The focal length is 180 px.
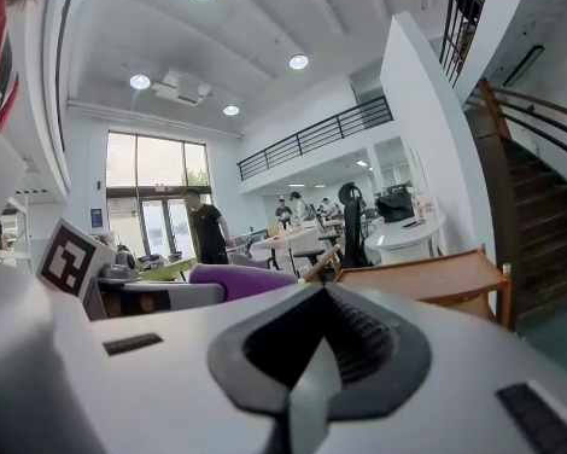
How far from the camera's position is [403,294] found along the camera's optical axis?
20.10 inches

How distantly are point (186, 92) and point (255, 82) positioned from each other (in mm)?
2244

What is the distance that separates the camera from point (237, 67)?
411.7cm

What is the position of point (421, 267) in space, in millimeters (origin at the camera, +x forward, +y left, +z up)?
(604, -540, -185)

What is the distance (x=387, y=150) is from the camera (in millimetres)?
4435

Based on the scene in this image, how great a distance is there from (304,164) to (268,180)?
1483 mm

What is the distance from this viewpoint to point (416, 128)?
1279 millimetres

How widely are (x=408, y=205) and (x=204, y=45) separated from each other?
18.621ft

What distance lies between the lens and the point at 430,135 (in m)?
0.911

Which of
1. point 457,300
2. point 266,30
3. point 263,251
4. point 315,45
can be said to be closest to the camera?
point 457,300

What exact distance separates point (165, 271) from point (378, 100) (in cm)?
598.8

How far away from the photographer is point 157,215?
16.467 ft

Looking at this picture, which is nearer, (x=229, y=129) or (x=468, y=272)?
(x=468, y=272)

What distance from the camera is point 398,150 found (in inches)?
169.16

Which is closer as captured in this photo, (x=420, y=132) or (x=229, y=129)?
(x=420, y=132)

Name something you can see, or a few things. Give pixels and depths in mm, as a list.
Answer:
- cart [425, 272]: 559 mm

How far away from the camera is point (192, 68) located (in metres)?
3.784

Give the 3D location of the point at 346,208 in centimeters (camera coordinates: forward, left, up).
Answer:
(112.2, -40.6, 11.5)
